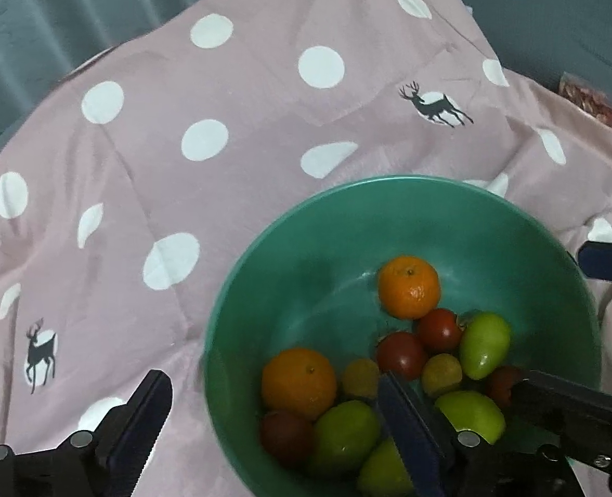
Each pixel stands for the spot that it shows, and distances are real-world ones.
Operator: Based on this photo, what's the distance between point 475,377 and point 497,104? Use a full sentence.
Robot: Between point 475,377 and point 497,104, the distance is 16.9 inches.
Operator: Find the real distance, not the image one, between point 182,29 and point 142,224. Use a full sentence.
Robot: Between point 182,29 and point 142,224, the distance is 13.0 inches.
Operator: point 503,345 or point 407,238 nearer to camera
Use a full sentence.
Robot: Of point 503,345 and point 407,238, the shallower in depth is point 503,345.
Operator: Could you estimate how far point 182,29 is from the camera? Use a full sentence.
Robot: The z-distance from the camera to point 182,29 is 15.6 inches.
